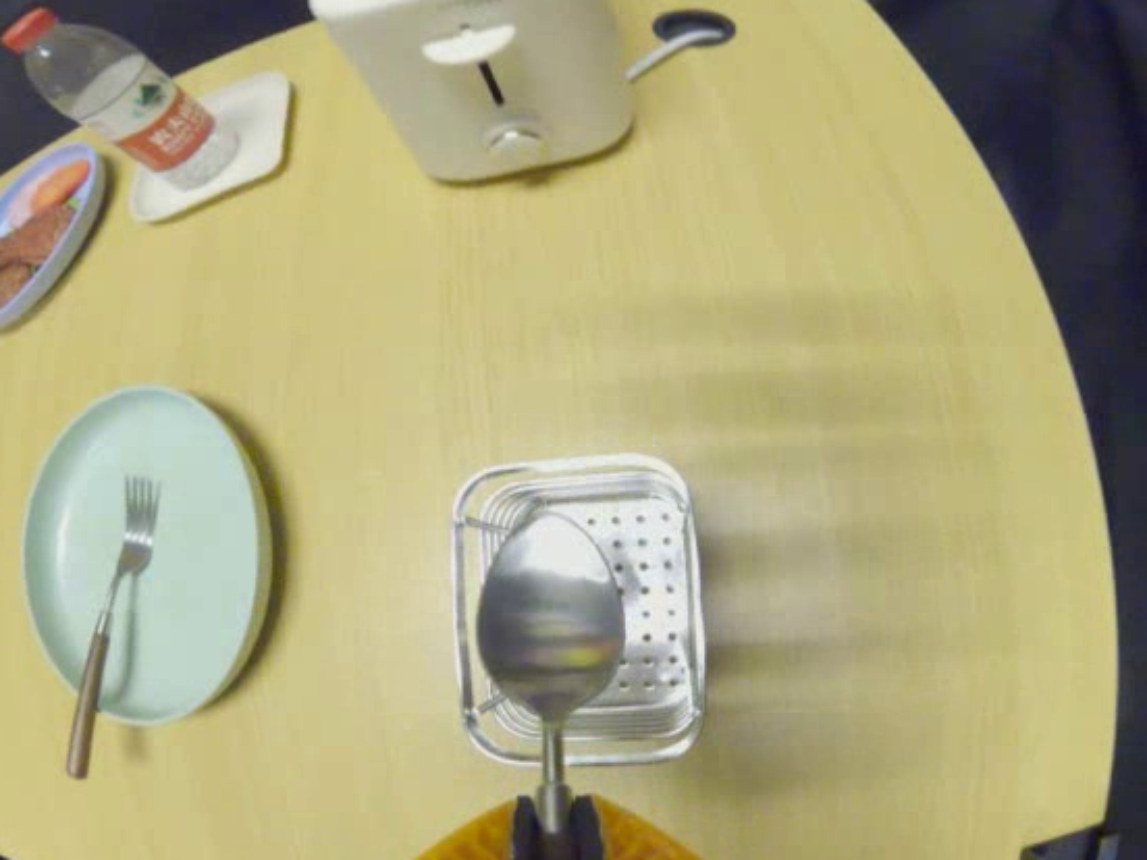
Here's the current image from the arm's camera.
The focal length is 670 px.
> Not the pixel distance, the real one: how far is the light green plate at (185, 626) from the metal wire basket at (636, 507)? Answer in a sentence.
Taking depth into account, the light green plate at (185, 626) and the metal wire basket at (636, 507) are 25.4 cm apart.
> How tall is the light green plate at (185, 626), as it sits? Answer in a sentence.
The light green plate at (185, 626) stands 1.6 cm high.
